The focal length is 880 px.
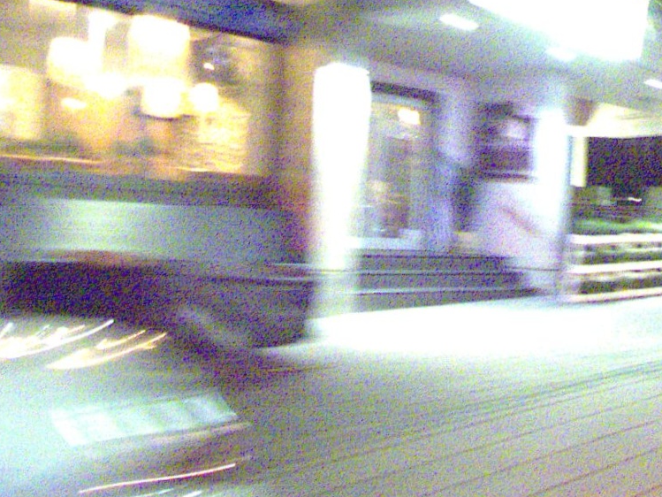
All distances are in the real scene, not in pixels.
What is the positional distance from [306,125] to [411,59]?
2908mm

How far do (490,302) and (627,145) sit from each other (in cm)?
2714

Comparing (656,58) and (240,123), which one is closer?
(240,123)

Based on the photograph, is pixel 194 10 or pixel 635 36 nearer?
pixel 194 10

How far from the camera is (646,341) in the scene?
838 centimetres

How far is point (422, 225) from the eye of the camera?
11.9 meters

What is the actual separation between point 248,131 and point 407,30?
2080 mm

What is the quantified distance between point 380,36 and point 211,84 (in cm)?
201

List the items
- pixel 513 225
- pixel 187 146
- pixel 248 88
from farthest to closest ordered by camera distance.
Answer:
pixel 187 146, pixel 513 225, pixel 248 88

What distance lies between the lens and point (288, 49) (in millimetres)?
9291

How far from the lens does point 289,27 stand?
30.5 ft

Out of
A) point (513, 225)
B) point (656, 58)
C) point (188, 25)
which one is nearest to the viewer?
point (188, 25)

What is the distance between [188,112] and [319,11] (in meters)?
9.40

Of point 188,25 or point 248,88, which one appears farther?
point 248,88

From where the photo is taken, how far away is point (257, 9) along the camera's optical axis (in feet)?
29.2

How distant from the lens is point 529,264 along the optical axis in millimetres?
11487

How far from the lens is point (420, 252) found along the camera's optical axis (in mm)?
10594

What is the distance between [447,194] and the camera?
39.8 ft

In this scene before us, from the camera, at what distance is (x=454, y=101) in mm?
12060

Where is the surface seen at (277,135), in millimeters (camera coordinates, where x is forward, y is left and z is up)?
(9406, 580, 1172)

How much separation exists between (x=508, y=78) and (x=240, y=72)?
383cm

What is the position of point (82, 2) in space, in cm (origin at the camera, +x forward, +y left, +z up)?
(821, 238, 226)

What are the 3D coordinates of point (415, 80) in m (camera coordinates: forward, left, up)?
(11.53, -1.12, 2.13)
